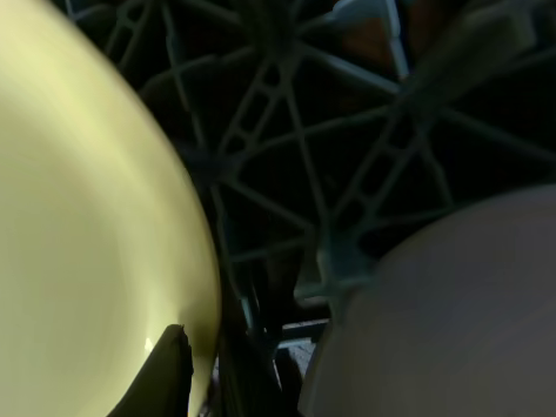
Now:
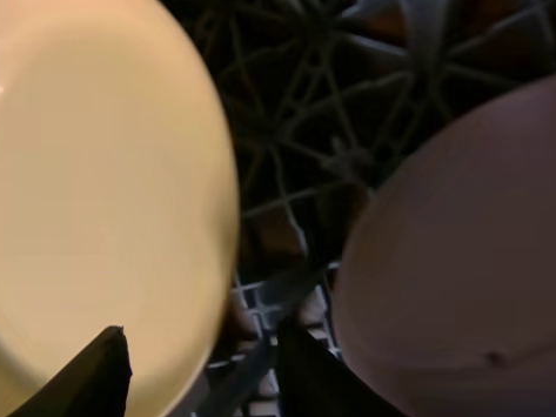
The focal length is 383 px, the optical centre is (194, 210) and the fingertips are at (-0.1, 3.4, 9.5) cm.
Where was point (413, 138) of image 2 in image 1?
[390, 196]
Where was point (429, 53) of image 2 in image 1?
[421, 90]
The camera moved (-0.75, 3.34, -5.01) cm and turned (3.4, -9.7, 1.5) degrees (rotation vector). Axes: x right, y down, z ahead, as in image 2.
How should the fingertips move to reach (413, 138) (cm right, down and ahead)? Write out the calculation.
Match in image 1: (390, 196)
Lens distortion: small
Without the rotation = (390, 196) rotated by (-3.4, 9.7, -1.5) degrees = (480, 212)
Parallax in y = 212 − 138 = 74 px
Pixels from centre = 212 − 210 = 2 px
Depth = (focal length × move down − pixels from centre × move ahead) / parallax = (383 × 3.34 − 2 × (-5.01)) / 74 = (1279.22 − (-10.02)) / 74 = 1289.24 / 74 = 17.4 cm
Right of the camera = (x − centre x) × depth / focal length = (413 − 194) × 17.4 / 383 = 9.9 cm
Down from the camera = (y − centre y) × depth / focal length = (138 − 210) × 17.4 / 383 = -3.3 cm
From the fingertips = (right, down, depth) − fingertips = (9.9, -3.3, 17.4) − (-0.1, 3.4, 9.5) = (10.0, -6.7, 7.9) cm
Between the fingers? no
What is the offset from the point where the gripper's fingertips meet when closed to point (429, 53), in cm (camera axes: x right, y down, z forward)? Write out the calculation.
Match in image 1: (421, 90)
Lens distortion: small
Without the rotation = (421, 90) rotated by (-3.4, 9.7, -1.5) degrees = (510, 94)
Parallax in x = 510 − 429 = 81 px
Pixels from centre = 510 − 194 = 316 px
Depth = (focal length × move right − pixels from centre × move ahead) / parallax = (383 × (-0.75) − 316 × (-5.01)) / 81 = (-287.25 − (-1583.16)) / 81 = 1295.91 / 81 = 16.0 cm
Right of the camera ≈ 10.0 cm
Down from the camera ≈ -6.6 cm
From the fingertips = (right, down, depth) − fingertips = (10.0, -6.6, 16.0) − (-0.1, 3.4, 9.5) = (10.1, -10.0, 6.5) cm
Between the fingers? no
